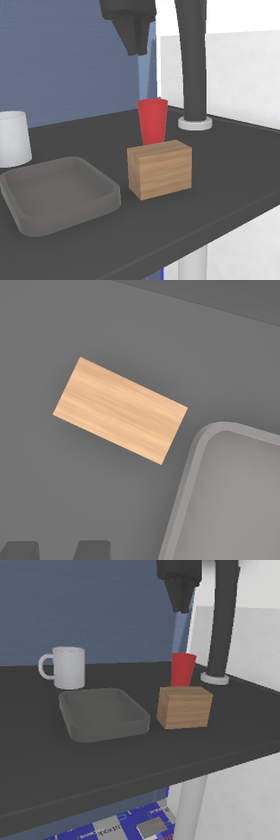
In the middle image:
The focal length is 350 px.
what is distance of the tray at pixel (x=256, y=498) to the camera
(in centimeters) Format: JSON
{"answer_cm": 32}

what is distance of the block at pixel (x=120, y=411) to the camera
(in centimeters) Format: JSON
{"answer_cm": 25}

What side-to-side motion aligns the claw with the tray at pixel (x=256, y=498)? (in centimeters) Format: JSON Count right as positive.
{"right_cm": 14}

As seen by the hand camera, should the hand move up or down to line up on the block at pixel (x=120, y=411)? Format: JSON
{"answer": "up"}

left or right for the block at pixel (x=120, y=411)
Format: JSON
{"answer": "right"}

